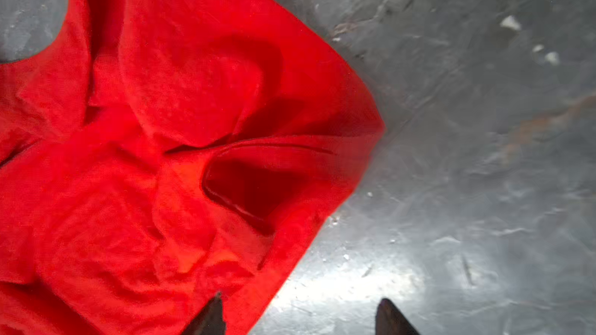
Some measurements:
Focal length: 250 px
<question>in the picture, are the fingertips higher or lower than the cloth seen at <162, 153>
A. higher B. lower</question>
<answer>B</answer>
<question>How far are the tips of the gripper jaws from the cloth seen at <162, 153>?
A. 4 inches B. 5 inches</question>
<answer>B</answer>
